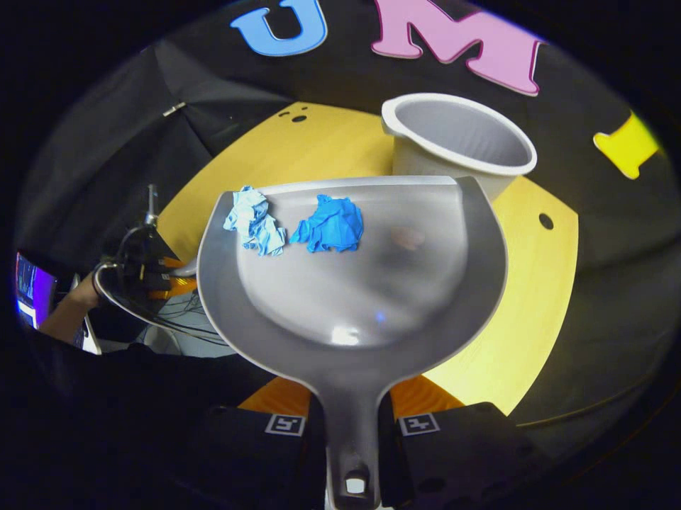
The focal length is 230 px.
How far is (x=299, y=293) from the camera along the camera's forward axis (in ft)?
0.50

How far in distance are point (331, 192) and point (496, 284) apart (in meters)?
0.14

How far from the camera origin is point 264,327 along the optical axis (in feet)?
0.44

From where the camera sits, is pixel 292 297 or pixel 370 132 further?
pixel 370 132

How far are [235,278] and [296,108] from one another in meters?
0.64

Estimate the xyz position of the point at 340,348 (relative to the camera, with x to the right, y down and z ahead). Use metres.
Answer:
(0.000, 0.067, 0.133)

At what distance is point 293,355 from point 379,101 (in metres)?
0.59

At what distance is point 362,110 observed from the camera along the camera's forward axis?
0.49 metres

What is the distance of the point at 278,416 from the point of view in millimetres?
64

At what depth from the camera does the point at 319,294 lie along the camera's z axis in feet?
0.49

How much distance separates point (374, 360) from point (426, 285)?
6.5 centimetres

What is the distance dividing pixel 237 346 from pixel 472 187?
0.20 metres

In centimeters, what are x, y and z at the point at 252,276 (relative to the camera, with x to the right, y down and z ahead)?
(-6.6, 1.8, 15.9)

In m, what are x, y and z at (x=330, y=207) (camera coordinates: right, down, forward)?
(-0.007, -0.039, 0.160)

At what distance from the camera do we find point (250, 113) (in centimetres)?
58.2

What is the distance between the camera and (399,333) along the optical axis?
0.435ft

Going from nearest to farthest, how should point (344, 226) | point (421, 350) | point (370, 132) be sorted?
1. point (421, 350)
2. point (344, 226)
3. point (370, 132)

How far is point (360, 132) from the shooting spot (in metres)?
0.45

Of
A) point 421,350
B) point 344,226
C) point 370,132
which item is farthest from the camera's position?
point 370,132

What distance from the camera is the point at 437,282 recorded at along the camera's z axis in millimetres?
142

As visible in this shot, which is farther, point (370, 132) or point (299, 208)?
point (370, 132)

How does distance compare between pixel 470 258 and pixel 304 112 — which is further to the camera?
pixel 304 112

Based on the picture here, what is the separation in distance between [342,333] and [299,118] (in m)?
0.63
